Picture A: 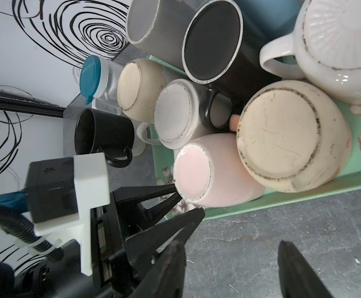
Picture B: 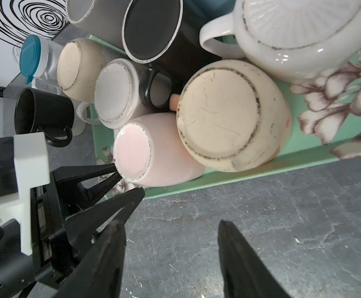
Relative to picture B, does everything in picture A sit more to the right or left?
right
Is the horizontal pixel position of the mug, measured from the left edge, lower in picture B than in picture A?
yes
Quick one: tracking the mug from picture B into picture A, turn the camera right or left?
right
